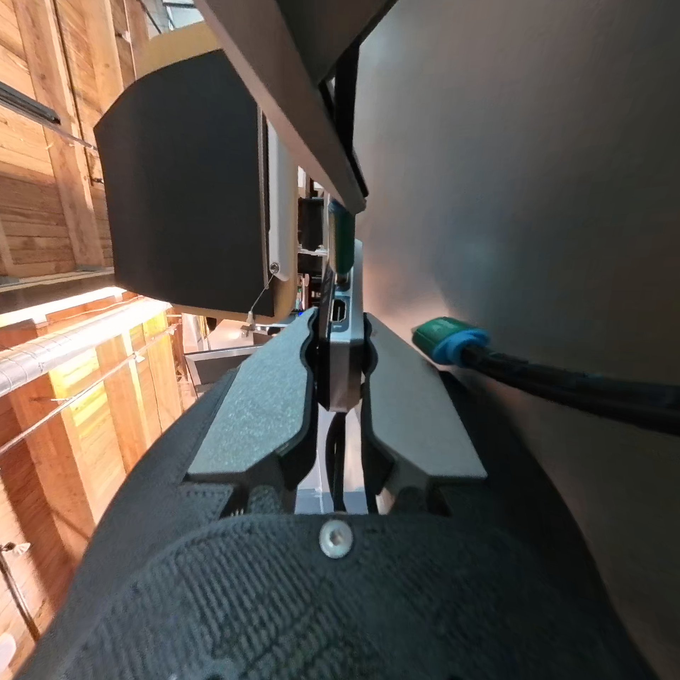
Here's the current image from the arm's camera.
the depth at the point at x=88, y=26, in inches?

147.4 inches

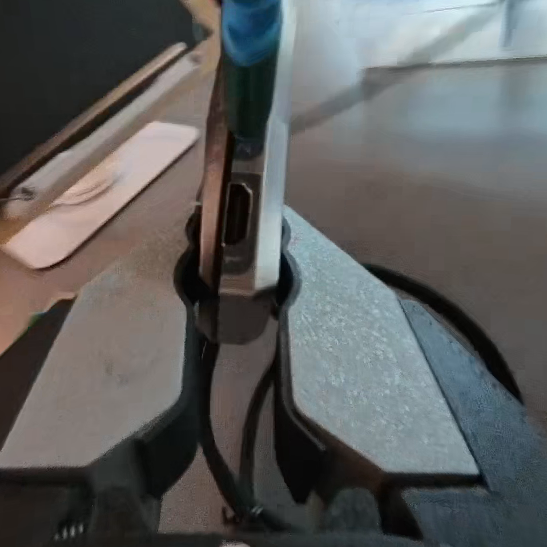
the depth at the point at x=346, y=150, in inches?

15.6 inches

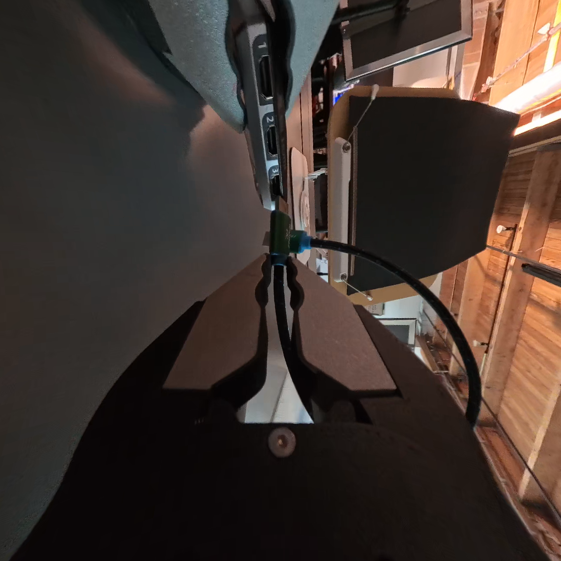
the depth at the point at x=492, y=150, in inches?

18.1 inches

